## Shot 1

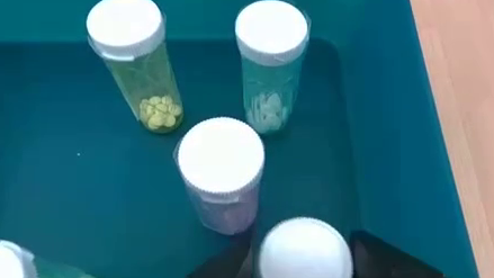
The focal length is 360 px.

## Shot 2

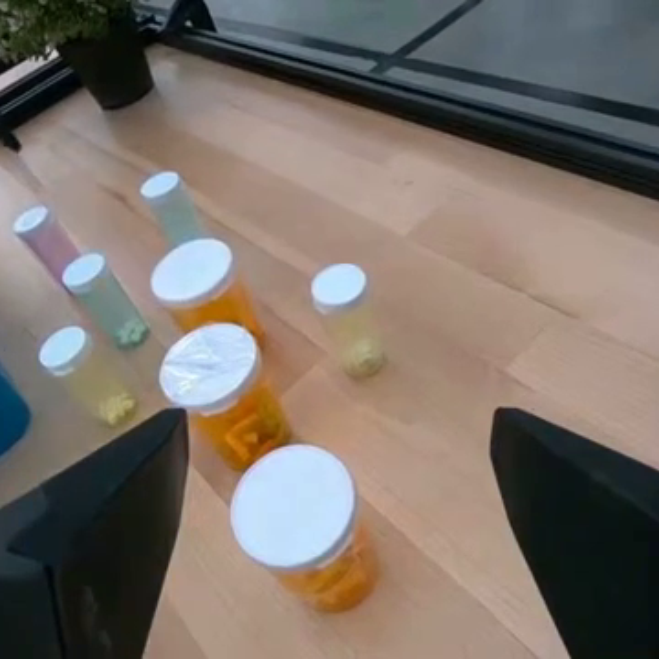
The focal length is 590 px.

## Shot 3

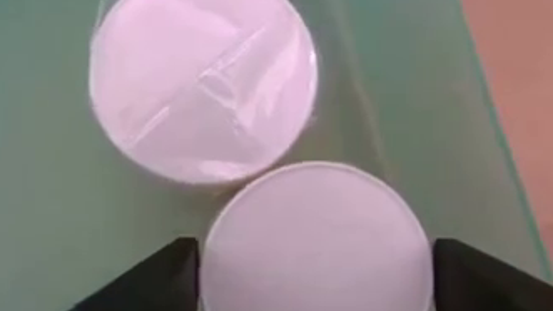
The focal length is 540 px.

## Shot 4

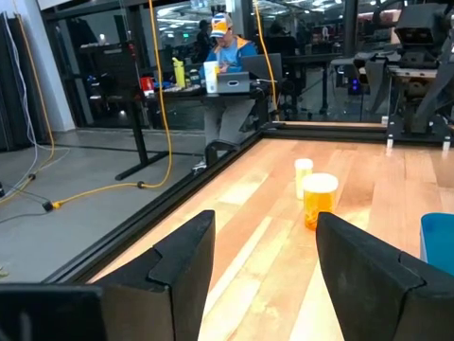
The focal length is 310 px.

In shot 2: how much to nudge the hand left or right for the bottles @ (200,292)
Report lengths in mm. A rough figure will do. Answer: 60 left
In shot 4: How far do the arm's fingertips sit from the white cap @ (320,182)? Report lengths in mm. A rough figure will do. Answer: 295
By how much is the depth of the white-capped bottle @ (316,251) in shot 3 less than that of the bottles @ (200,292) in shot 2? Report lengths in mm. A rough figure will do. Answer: 208
